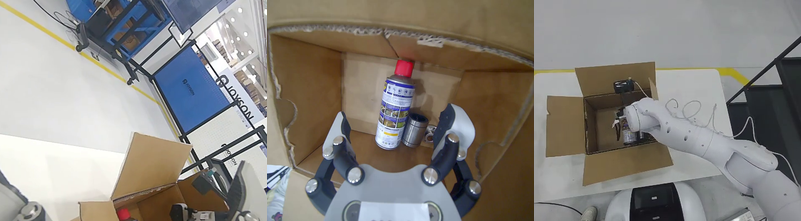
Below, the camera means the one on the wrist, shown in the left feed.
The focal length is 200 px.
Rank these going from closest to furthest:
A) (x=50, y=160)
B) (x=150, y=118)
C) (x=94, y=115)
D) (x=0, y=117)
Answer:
(x=50, y=160), (x=0, y=117), (x=94, y=115), (x=150, y=118)

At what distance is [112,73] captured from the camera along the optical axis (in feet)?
9.80

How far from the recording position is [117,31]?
10.290 ft

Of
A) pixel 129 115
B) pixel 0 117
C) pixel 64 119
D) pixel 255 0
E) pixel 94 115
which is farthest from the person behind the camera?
pixel 255 0

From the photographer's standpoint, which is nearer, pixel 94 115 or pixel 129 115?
pixel 94 115

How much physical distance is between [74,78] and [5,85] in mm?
784

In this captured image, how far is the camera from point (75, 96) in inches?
77.99

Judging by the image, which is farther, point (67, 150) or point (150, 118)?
point (150, 118)

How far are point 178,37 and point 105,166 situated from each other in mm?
3226

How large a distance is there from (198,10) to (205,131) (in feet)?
5.80

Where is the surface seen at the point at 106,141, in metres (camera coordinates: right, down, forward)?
(-0.259, 0.291, 1.886)

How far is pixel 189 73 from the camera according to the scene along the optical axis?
148.69 inches

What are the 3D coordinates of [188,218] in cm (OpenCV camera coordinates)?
(13.0, 25.0, 42.4)

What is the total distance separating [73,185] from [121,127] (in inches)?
70.19

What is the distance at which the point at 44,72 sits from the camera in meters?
1.86

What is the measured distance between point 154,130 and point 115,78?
0.93 m

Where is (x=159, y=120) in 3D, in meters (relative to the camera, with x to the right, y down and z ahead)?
(0.444, 0.171, 3.388)

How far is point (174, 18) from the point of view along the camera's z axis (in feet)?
9.72

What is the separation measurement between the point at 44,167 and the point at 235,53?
663.5 cm

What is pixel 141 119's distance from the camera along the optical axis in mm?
2825

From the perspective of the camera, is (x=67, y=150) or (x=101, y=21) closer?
(x=67, y=150)

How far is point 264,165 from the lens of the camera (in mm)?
2688

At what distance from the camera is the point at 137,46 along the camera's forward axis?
3.59m
